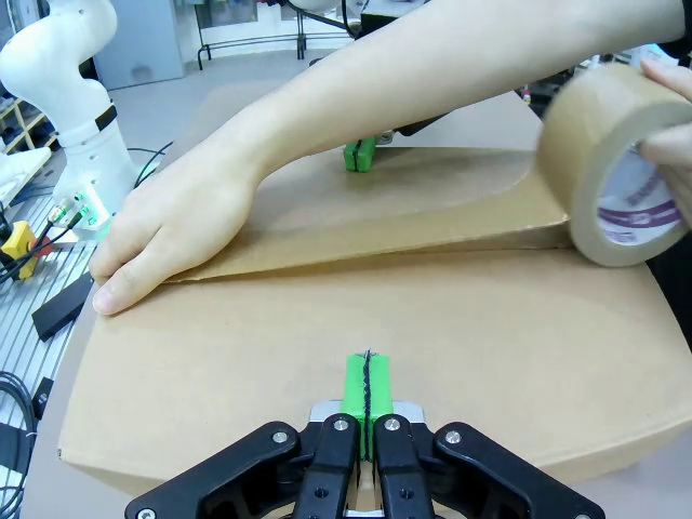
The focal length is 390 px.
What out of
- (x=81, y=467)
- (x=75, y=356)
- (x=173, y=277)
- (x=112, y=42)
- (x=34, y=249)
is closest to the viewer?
(x=81, y=467)

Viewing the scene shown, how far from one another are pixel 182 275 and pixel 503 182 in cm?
23.9

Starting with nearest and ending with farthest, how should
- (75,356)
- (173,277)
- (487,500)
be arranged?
(487,500) → (173,277) → (75,356)

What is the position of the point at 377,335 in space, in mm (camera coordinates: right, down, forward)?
(14, 30, 175)

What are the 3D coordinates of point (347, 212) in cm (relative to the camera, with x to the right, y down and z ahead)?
(0.0, -3.8, 26.4)

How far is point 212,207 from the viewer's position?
0.676 ft

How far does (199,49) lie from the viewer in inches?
130.85

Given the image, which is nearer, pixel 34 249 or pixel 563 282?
pixel 563 282

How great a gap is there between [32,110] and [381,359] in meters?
3.434

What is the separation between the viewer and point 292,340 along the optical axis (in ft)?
0.573

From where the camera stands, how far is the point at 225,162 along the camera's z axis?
20.7cm

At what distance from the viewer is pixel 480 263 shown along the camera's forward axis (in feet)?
0.737

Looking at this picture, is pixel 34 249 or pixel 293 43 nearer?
pixel 34 249

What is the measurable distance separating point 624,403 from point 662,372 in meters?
0.034

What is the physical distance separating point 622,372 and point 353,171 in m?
0.236

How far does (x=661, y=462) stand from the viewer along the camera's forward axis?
21.1 cm

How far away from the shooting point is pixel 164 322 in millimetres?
189

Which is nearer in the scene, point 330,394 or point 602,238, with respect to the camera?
point 330,394

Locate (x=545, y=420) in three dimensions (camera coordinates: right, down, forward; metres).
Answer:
(0.083, 0.063, 0.142)

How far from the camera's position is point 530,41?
20.1cm

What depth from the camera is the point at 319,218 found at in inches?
10.25

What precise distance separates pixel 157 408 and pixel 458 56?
0.806 ft

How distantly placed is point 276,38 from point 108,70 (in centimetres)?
172.0
